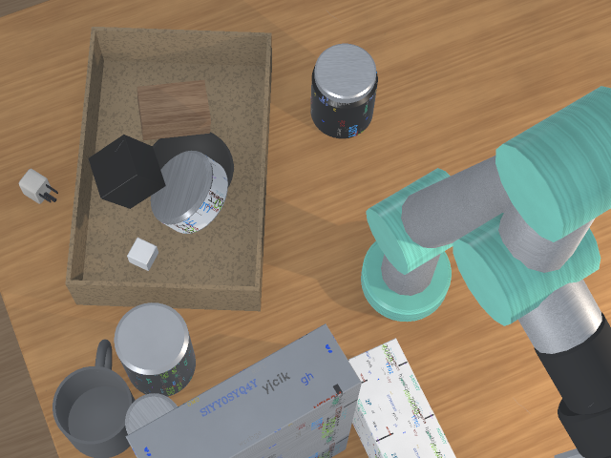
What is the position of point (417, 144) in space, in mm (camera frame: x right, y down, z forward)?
(128, -96, 1459)

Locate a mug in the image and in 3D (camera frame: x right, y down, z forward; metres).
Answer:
(94, 407), at (-0.222, 0.188, 1.346)

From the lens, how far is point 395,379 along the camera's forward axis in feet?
4.15

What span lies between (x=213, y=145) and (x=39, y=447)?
2.693 feet

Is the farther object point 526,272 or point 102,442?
point 102,442

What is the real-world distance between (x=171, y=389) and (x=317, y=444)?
7.78 inches

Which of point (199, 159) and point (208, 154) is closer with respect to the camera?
point (199, 159)

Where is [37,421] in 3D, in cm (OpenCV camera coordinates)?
(-43.1, 31.0, 205.9)

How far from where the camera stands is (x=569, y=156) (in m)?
0.80

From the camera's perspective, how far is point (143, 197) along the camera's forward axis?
1.37 m

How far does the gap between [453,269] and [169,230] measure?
317 mm

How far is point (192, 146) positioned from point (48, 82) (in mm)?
190

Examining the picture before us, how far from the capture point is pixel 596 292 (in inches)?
55.17

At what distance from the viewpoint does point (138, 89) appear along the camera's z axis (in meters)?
1.40

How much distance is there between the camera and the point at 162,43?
1.44 metres

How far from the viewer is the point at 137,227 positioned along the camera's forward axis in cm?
141.7

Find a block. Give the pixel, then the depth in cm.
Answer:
[126,172], 132.7 cm

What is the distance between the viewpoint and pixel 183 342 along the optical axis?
1.26m
